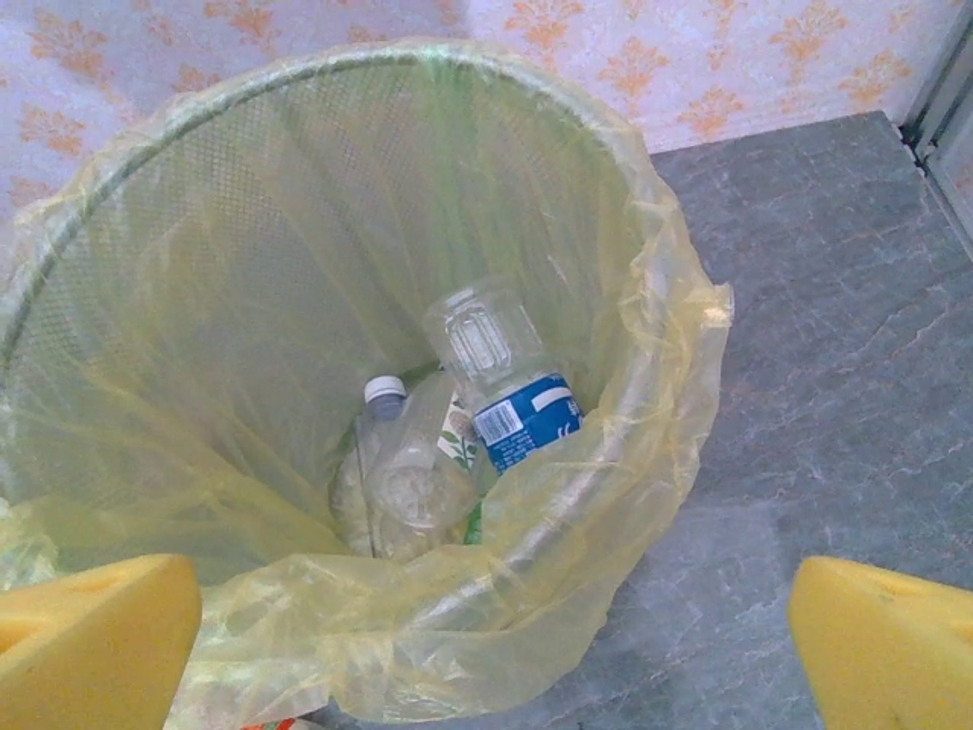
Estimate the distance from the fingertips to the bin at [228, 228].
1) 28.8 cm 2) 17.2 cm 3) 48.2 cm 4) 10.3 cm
1
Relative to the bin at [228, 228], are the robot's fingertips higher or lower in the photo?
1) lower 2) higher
1
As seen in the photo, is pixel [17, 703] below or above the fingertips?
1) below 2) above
1
